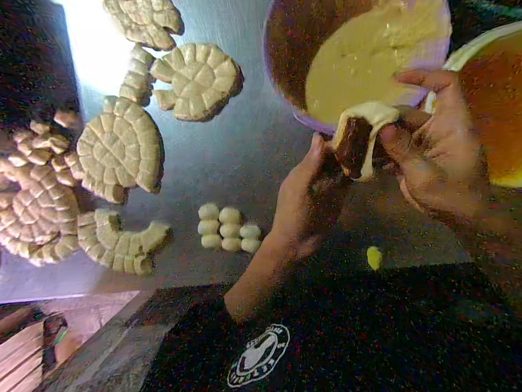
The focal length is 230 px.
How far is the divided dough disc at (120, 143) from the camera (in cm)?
51.0
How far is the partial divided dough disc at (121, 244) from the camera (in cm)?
53.4
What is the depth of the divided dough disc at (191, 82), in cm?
49.5
